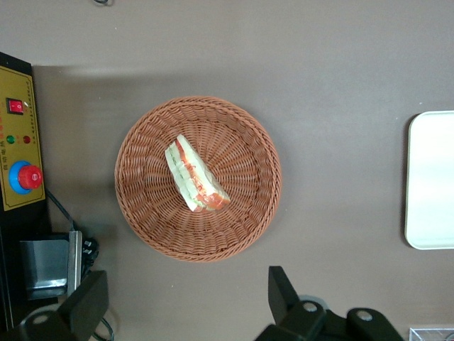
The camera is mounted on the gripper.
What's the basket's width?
0.292 m
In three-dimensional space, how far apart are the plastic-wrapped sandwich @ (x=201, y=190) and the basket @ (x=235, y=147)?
0.136 m
